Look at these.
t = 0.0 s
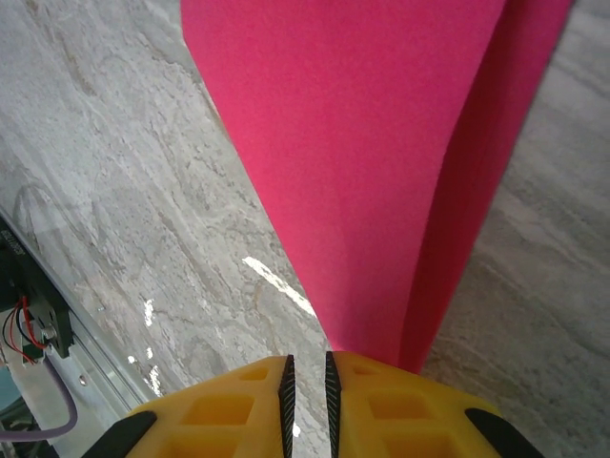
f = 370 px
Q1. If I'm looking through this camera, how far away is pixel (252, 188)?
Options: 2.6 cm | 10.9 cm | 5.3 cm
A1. 10.9 cm

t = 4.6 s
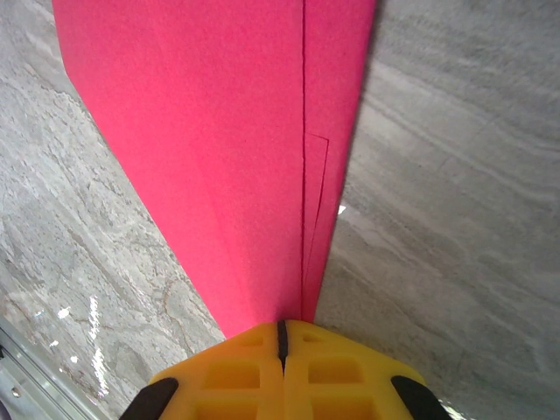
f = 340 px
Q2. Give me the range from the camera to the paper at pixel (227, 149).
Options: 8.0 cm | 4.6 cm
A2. 8.0 cm

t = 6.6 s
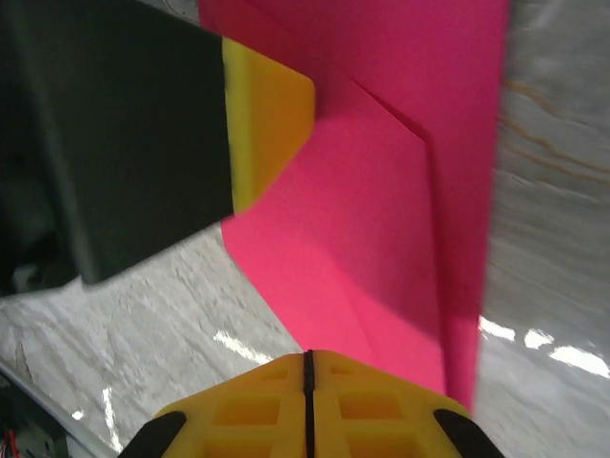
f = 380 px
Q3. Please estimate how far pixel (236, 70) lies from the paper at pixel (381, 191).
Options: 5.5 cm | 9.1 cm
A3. 5.5 cm

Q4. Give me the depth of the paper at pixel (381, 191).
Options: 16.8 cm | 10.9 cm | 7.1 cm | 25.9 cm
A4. 10.9 cm

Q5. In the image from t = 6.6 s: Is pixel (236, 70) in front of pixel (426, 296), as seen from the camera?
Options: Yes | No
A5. Yes

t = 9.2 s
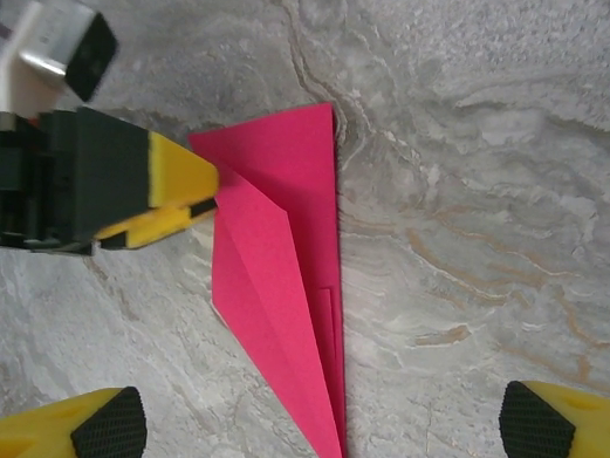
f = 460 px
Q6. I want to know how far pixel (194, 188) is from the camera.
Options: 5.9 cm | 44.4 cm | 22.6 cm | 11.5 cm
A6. 22.6 cm

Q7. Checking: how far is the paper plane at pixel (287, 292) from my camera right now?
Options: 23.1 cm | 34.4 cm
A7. 23.1 cm

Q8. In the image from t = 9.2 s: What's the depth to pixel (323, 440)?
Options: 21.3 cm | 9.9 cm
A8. 21.3 cm

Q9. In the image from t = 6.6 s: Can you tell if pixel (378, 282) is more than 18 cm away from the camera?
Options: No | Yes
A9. No

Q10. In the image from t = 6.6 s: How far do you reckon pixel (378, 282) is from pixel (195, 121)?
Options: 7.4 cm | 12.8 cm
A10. 7.4 cm

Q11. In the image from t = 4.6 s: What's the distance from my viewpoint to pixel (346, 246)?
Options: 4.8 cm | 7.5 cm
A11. 7.5 cm

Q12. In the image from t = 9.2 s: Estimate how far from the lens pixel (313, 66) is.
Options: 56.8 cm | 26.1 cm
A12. 26.1 cm

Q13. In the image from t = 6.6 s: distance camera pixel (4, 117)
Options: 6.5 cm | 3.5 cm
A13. 6.5 cm

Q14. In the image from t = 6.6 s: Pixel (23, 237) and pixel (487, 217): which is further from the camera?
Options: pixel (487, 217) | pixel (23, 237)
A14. pixel (487, 217)

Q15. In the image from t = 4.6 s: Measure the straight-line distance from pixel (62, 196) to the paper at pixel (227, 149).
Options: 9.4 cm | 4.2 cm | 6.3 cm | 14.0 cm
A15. 9.4 cm

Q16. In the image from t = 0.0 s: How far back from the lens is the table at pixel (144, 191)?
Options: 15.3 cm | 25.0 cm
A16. 15.3 cm

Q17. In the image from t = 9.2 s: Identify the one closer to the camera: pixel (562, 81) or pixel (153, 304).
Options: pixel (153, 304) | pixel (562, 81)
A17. pixel (562, 81)

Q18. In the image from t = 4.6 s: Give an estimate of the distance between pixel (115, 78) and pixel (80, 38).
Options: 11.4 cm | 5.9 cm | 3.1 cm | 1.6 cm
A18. 1.6 cm

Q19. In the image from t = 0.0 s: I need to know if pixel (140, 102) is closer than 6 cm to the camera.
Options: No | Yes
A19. No

